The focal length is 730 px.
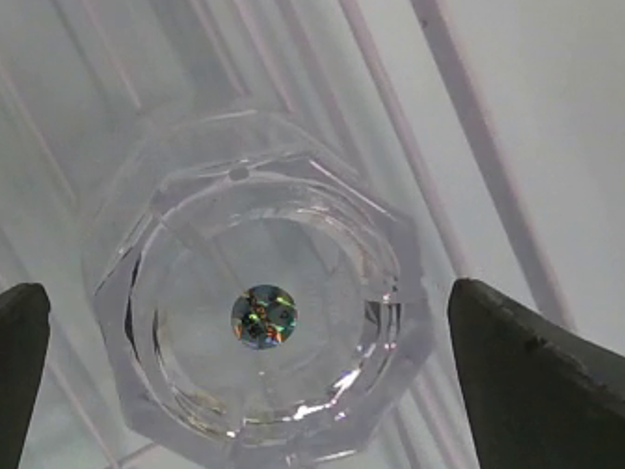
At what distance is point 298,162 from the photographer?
0.437 feet

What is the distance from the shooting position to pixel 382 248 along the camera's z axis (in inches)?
5.55

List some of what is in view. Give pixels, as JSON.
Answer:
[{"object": "clear glass", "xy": [253, 319]}]

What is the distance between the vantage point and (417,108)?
0.862 feet

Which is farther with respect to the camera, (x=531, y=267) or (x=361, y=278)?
(x=531, y=267)

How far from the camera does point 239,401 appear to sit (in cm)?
14.3

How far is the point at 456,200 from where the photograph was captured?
0.898 feet

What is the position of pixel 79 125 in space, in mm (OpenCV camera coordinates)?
(-76, -35, 231)

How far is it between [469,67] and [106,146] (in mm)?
132

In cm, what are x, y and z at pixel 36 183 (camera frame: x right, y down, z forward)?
(-9.0, -1.7, 23.0)

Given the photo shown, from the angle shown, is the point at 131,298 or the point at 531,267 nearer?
the point at 131,298

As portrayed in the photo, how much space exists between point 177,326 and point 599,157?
0.682 feet

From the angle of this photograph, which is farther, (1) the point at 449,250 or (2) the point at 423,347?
(1) the point at 449,250

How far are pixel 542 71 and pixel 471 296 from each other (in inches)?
6.45

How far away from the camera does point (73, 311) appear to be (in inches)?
9.48

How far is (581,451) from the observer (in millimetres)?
93

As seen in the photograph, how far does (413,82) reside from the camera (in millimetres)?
261
